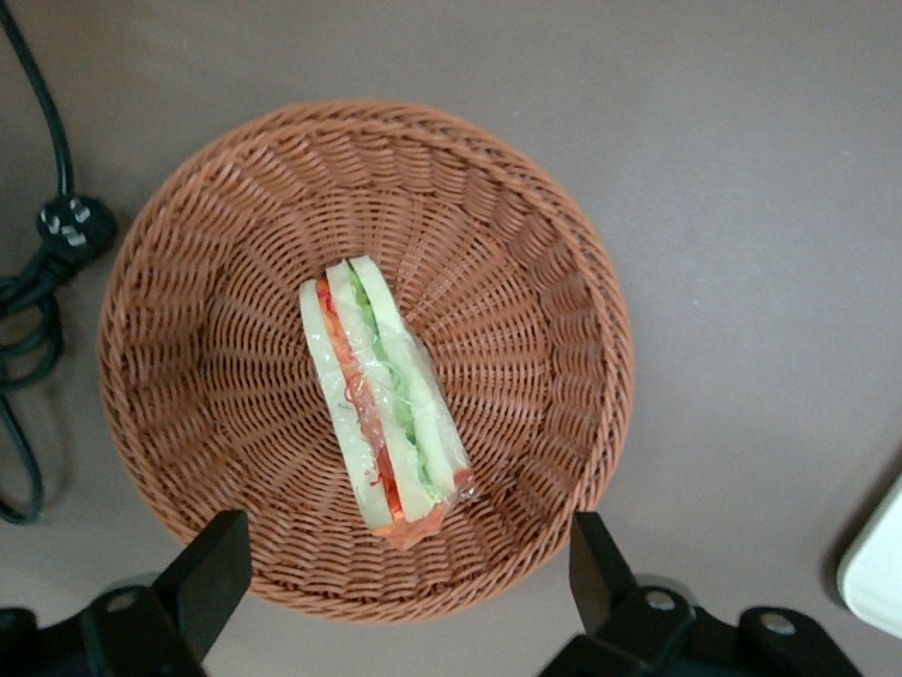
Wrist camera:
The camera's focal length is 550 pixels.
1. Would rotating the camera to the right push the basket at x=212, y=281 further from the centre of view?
Yes
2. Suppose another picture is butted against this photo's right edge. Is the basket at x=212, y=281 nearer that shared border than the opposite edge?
No
